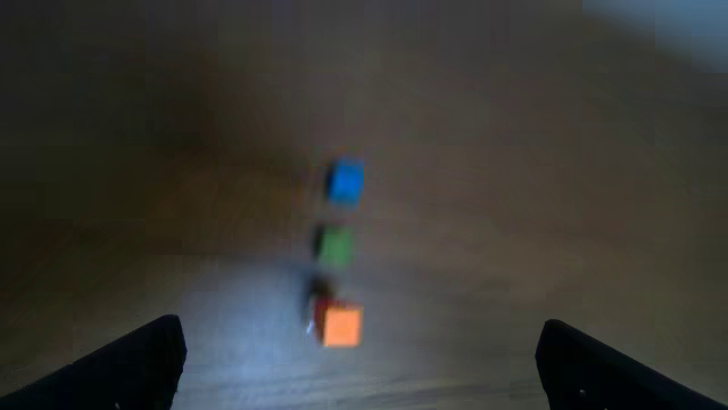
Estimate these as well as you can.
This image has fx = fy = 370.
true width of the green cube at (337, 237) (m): 0.033
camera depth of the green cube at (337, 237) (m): 0.364
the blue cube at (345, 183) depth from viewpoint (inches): 14.0
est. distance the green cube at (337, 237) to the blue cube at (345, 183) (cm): 5.4
